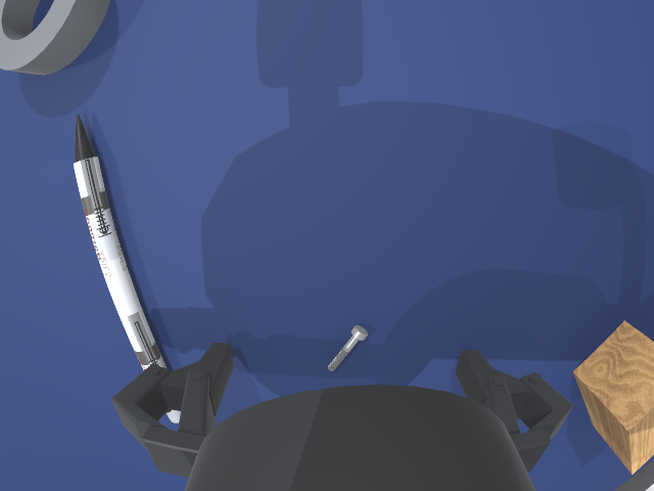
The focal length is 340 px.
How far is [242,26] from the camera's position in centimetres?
9.1

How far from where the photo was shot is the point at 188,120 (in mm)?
99

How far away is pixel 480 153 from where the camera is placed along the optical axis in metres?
0.105

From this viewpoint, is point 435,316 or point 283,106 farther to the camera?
point 435,316

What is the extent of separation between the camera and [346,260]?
0.377 ft

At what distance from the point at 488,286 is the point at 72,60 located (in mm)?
182

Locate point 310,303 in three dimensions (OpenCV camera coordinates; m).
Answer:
(-0.006, 0.020, 0.119)

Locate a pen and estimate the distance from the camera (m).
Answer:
(112,254), 0.103 m

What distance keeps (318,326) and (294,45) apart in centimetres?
9.7

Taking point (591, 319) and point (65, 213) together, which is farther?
point (591, 319)

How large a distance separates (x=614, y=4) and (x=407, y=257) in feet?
0.505

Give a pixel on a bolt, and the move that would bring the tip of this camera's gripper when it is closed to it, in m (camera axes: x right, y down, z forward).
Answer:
(348, 346), offset (0.000, -0.006, 0.002)

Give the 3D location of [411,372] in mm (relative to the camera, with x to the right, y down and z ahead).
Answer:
(35, 52, 131)

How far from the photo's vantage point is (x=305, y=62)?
0.095 metres

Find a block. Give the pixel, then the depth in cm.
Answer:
(621, 394), 10.6 cm

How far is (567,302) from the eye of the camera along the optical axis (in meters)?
0.125

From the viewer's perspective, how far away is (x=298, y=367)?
12.8 cm

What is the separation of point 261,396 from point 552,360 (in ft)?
0.454

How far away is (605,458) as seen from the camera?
0.580ft
